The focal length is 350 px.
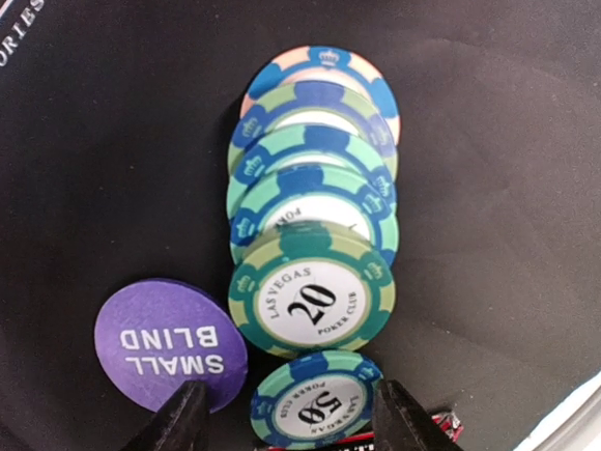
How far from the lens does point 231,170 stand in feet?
0.264

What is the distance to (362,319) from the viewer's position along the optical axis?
84 mm

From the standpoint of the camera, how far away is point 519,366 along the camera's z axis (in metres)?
0.099

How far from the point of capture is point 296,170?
0.074m

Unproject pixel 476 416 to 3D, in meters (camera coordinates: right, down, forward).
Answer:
(0.062, 0.067, 0.102)

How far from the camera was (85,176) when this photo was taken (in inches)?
3.39

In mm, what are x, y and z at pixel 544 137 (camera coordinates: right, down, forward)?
(74, -26, 87)

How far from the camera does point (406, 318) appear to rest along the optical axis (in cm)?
9.5

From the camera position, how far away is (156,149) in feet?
0.281

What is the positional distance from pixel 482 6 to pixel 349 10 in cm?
4.1

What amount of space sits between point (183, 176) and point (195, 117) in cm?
1.6

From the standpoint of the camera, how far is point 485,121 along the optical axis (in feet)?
0.284

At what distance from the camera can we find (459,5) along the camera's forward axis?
0.081 m

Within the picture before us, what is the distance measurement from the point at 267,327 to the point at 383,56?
0.247 feet

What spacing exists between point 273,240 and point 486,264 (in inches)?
2.48

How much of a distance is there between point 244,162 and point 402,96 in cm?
4.5

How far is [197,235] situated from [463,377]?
0.093 m

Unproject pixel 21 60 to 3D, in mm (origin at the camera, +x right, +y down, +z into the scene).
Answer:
(-89, -53, 80)
